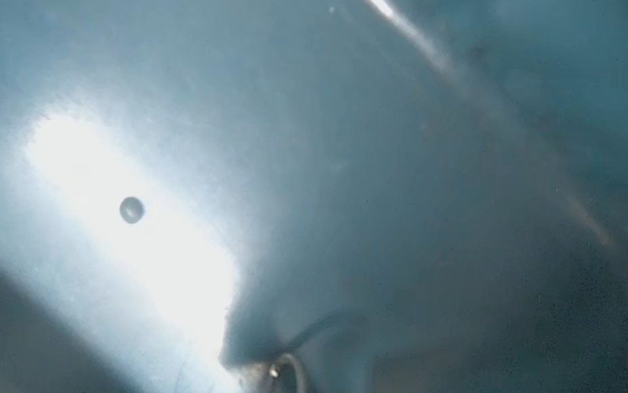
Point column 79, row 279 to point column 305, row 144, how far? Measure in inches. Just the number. 2.5
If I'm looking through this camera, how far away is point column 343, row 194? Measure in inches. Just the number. 3.7
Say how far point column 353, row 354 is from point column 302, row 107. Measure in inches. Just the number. 2.1
